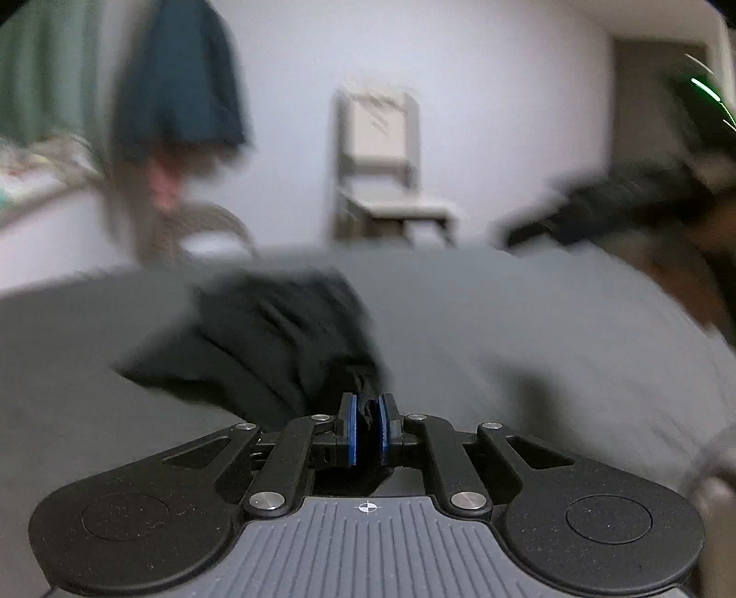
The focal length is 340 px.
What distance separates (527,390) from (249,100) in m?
1.515

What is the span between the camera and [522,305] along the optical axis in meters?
0.436

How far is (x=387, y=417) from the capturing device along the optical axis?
0.113 meters

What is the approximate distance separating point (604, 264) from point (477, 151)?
1318 mm

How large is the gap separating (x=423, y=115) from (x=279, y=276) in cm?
148.9

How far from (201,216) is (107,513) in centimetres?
156.3

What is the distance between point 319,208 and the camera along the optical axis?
157.3cm

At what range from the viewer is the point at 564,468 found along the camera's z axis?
67 mm

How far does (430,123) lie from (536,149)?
0.799 meters

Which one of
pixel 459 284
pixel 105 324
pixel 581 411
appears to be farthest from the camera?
pixel 459 284

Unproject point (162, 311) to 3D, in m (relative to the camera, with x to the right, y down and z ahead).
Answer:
(-0.247, -0.012, 0.364)

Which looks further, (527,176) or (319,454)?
(527,176)

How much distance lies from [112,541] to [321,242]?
168.9 centimetres

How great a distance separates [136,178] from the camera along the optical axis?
111.3 centimetres

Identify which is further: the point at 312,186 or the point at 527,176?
the point at 527,176

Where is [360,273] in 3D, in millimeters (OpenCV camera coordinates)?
(-13, -69, 493)

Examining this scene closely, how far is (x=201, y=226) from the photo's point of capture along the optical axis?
1.363 meters

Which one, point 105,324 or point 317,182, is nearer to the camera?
point 105,324

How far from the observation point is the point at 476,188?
5.946 feet

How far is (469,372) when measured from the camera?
12.03 inches

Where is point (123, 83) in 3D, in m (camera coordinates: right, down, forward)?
(-0.961, -0.930, 0.854)

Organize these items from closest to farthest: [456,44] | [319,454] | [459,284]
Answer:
[319,454] → [459,284] → [456,44]

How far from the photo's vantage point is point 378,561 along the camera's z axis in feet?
0.152
